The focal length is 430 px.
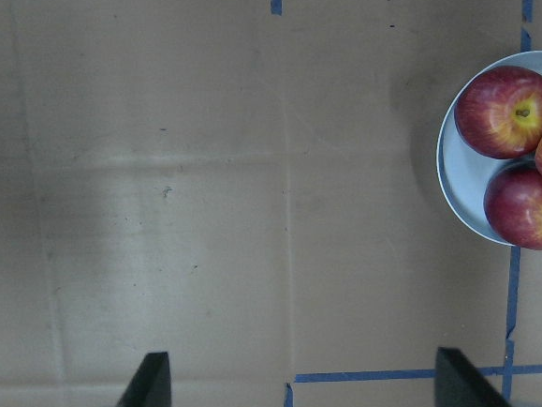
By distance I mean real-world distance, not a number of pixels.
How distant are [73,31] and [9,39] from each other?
0.061 meters

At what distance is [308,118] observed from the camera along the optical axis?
1.379 feet

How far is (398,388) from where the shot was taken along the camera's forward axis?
0.472 metres

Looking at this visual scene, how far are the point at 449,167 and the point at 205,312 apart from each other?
0.939 ft

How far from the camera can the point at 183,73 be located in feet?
1.351

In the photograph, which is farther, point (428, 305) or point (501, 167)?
point (428, 305)

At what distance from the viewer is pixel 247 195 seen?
433 millimetres

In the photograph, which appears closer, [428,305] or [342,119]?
[342,119]

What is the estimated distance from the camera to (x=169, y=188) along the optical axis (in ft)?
1.415

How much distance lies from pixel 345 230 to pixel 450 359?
307mm

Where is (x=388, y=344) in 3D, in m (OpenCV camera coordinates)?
(0.124, 0.150, 0.463)

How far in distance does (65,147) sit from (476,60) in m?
0.403

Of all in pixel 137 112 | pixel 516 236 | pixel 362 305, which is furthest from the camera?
pixel 362 305

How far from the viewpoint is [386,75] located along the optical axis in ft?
1.357

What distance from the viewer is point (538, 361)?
46.7cm

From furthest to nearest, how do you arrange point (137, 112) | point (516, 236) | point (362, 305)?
point (362, 305), point (137, 112), point (516, 236)

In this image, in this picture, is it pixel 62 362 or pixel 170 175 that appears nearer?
pixel 170 175

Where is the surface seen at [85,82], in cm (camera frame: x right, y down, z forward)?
(-17.7, -11.5, 41.2)

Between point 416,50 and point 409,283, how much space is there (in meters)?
0.231

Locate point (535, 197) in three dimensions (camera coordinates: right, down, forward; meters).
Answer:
(0.223, -0.005, 0.366)

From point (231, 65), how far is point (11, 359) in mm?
387

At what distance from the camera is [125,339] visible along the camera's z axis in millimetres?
459

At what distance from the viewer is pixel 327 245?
0.443m
